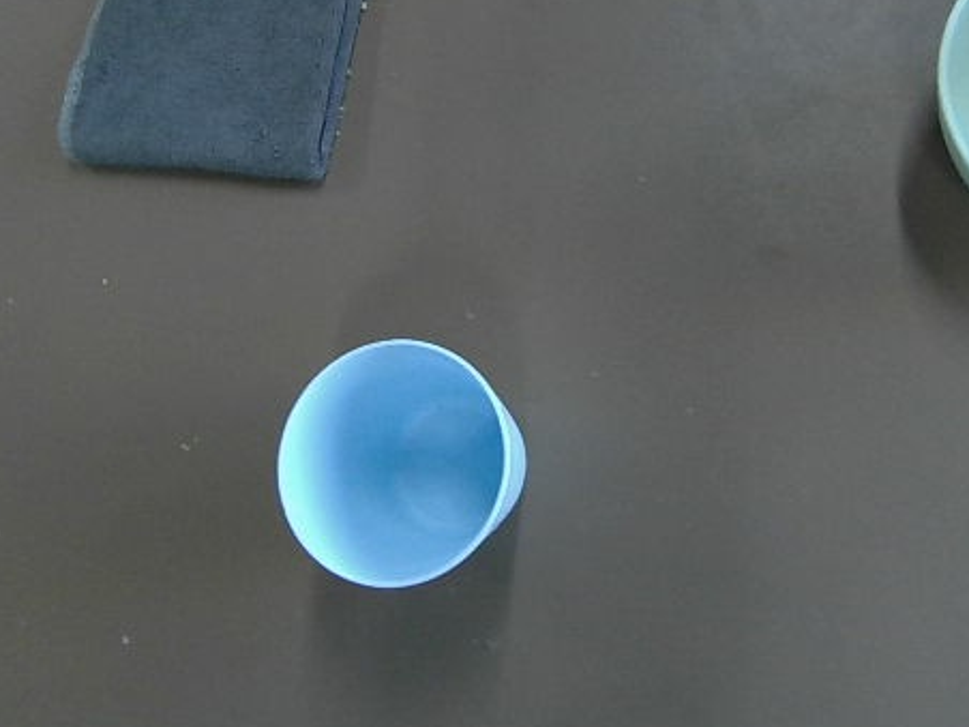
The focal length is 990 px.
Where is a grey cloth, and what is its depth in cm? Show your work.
Location: (217, 54)
Endpoints: (89, 28), (351, 53)
Span in the image = √((351 − 89)² + (53 − 28)²) = 263 px
Actual span ≈ 12.6 cm
Depth = focal length × actual span / span in the image = 990 × 12.6 / 263 = 47.4 cm
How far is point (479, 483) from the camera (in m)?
0.392
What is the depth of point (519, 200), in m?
0.422
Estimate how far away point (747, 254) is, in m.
0.405
